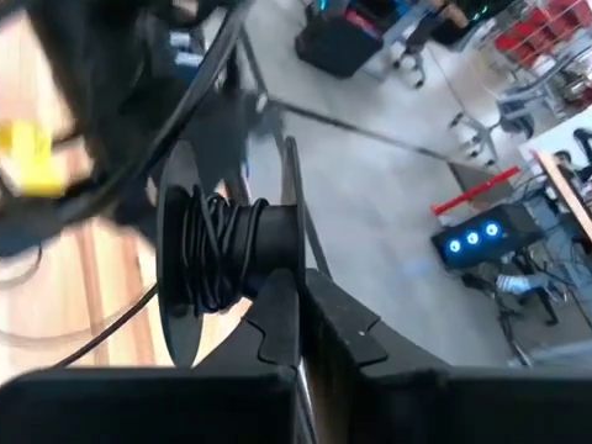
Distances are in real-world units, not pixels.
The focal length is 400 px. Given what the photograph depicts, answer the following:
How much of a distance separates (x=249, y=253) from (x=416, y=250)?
8.615 feet

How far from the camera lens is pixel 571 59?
4617 millimetres

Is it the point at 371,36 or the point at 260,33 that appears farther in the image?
the point at 371,36

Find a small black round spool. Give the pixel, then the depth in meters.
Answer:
[228,255], 0.116 meters

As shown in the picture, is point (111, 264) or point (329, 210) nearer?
point (111, 264)

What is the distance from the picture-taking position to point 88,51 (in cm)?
17.5

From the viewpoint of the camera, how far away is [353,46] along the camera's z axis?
9.212 ft

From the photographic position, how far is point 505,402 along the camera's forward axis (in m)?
0.035

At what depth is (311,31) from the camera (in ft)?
8.932

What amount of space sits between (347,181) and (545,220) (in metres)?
1.496

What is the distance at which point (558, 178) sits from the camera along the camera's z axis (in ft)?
8.467

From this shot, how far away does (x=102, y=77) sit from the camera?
18.0 cm

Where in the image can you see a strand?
(109, 327)

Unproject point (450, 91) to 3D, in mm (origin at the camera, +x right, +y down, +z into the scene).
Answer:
(1772, -1507, 4755)

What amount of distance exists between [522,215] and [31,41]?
2.843 m

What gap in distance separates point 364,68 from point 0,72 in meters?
3.398

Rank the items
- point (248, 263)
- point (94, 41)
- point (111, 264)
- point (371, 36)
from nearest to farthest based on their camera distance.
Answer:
point (248, 263)
point (94, 41)
point (111, 264)
point (371, 36)

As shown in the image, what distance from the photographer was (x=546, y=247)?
2961mm

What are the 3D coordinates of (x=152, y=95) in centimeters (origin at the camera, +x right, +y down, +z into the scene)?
(-7.1, -6.2, 18.8)
